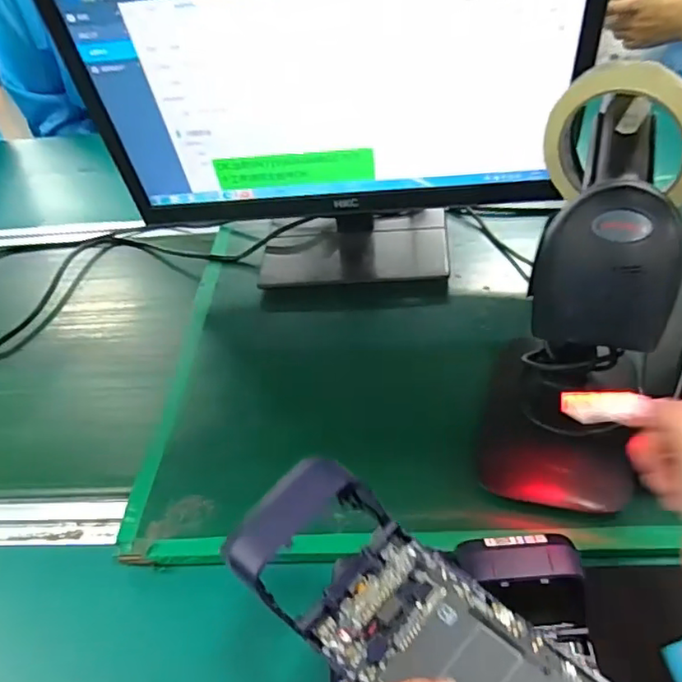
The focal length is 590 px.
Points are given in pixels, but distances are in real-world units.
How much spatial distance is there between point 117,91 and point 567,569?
540mm

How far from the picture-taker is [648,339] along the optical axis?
0.301 meters

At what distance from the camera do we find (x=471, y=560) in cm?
36.6

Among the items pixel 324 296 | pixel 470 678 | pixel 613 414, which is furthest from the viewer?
pixel 324 296

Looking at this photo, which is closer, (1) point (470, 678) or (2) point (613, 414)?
(1) point (470, 678)

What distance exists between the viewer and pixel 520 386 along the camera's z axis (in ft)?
1.607

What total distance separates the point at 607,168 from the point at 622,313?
8.5cm

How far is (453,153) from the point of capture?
23.35 inches

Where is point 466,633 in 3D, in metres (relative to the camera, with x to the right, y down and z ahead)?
(0.064, 0.149, 0.276)

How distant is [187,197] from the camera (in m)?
0.646

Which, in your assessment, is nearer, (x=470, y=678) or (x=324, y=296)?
(x=470, y=678)

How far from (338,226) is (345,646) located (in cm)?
51.1

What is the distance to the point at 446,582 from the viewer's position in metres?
0.293

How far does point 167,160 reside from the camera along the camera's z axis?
2.038 feet

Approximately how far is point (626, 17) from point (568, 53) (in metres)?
0.607

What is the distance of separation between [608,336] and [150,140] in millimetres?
474

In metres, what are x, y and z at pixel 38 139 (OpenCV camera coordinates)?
(-0.562, -0.358, 1.211)

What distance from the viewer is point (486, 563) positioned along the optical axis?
0.360m

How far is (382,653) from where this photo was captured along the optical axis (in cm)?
27.3

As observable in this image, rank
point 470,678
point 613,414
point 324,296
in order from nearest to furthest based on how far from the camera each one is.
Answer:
point 470,678, point 613,414, point 324,296

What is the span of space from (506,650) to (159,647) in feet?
4.289

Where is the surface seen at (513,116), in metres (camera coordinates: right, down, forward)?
(0.159, -0.193, 0.563)
